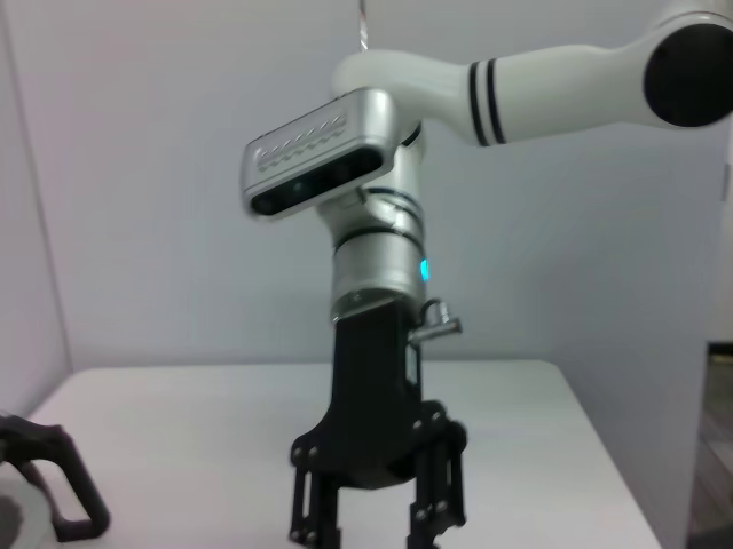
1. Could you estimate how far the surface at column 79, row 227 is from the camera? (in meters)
0.832 m
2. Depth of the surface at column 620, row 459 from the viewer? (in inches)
35.2 in
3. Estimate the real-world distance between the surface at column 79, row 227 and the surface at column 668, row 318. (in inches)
27.8 in
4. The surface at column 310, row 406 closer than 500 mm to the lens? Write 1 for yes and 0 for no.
0
